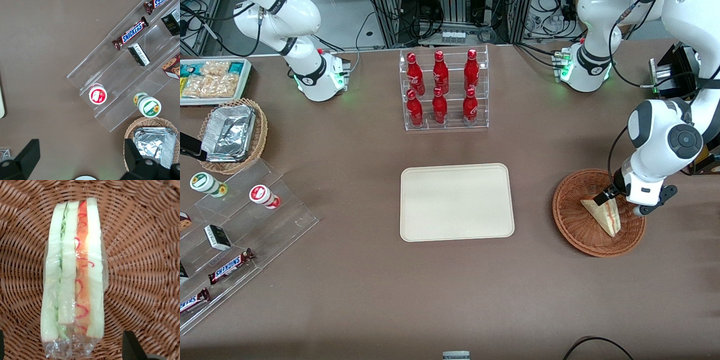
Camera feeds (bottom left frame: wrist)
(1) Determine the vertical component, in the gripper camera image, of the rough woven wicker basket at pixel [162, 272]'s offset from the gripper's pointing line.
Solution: The vertical component of the rough woven wicker basket at pixel [162, 272]'s offset from the gripper axis, in the wrist image, is 3.2 centimeters up.
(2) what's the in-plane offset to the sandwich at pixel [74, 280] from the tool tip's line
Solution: Lining the jaws up with the sandwich at pixel [74, 280] requires a translation of 0.8 centimeters to the right and 4.3 centimeters up.
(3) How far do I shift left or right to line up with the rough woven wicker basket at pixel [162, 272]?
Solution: Measured sideways from the fingers, the position of the rough woven wicker basket at pixel [162, 272] is 11.7 centimeters to the right.
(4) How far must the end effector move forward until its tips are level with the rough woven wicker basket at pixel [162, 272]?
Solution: Ignoring sideways offset, the rough woven wicker basket at pixel [162, 272] is ahead of the fingertips along the tool axis by 9.8 centimeters.
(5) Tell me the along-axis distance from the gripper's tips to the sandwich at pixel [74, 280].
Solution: Looking down the gripper's axis, the fingertips are behind the sandwich at pixel [74, 280] by 0.6 centimeters.
